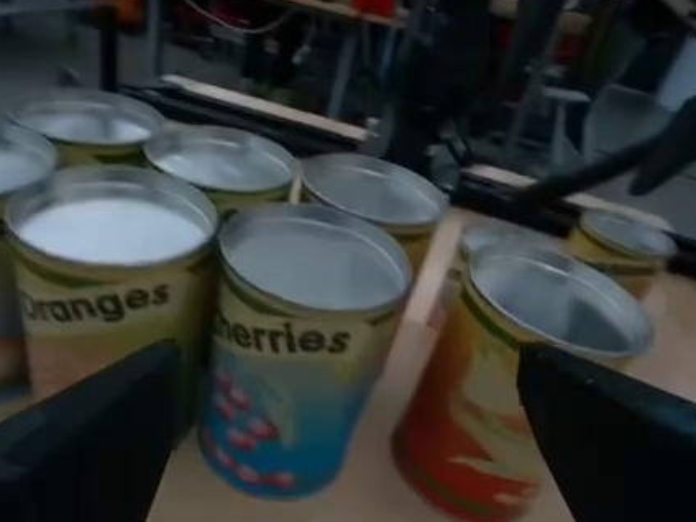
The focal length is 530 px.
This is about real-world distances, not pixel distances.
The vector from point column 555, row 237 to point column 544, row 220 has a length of 2.3 cm.
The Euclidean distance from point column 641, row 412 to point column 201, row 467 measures 18.1 cm.
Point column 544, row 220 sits 61.6 cm from the camera.
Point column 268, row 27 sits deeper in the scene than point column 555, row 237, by 230.7 cm.
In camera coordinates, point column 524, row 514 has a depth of 23.3 cm.
